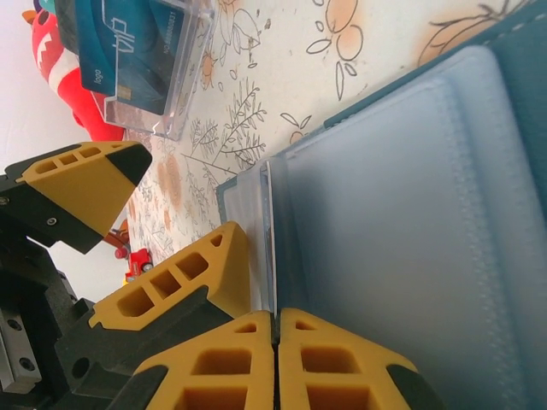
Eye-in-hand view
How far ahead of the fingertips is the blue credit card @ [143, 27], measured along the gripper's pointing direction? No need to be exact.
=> about 13 cm
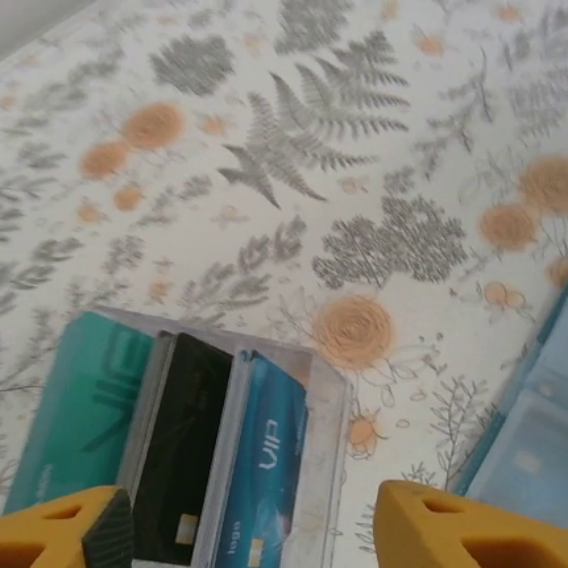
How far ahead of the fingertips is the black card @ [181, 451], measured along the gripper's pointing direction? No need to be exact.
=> about 10 cm
